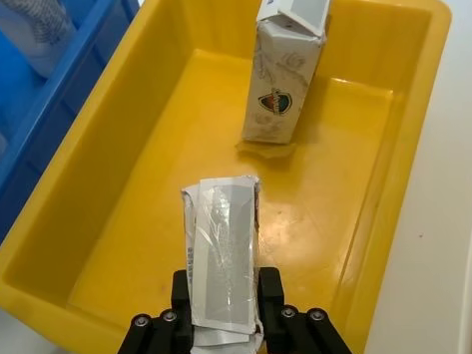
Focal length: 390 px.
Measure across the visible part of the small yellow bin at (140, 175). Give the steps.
Real span ≈ 17.7 cm
Edges: (70, 130), (398, 216)
Apparent span = √((398 - 70)² + (216 - 130)²) = 339 px
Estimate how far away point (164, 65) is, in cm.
28.0
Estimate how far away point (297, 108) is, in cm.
23.2
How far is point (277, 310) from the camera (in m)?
0.155
